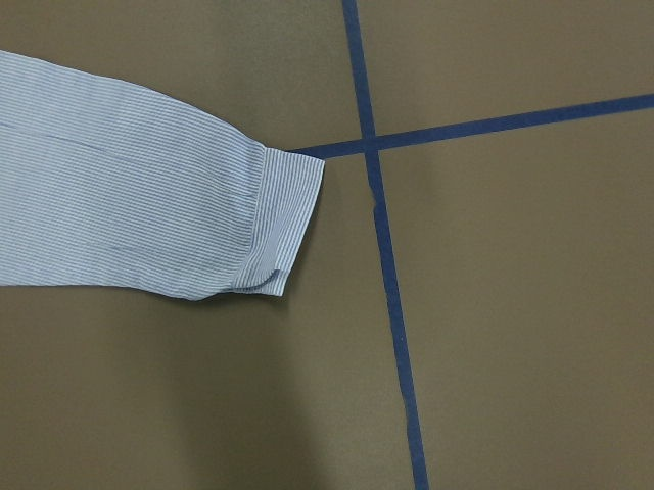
- distance from camera to the surface at x=89, y=94 in cm?
= 34.1
- I'd like the distance from the camera to the surface at x=294, y=456. (Unit: cm)
= 34.0
- Compute the depth of the surface at x=151, y=462 in camera coordinates. (Unit: cm)
= 34.0
